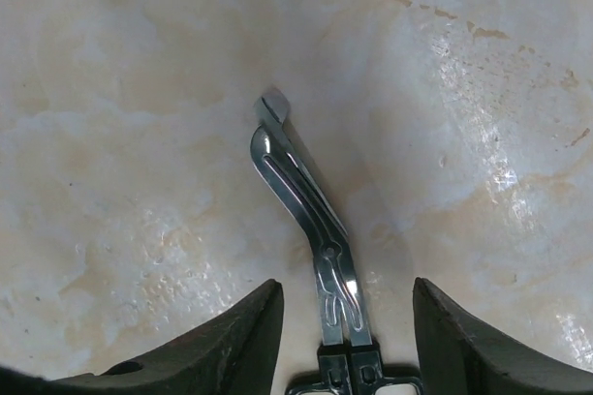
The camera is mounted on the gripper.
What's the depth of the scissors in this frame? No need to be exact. about 17 cm
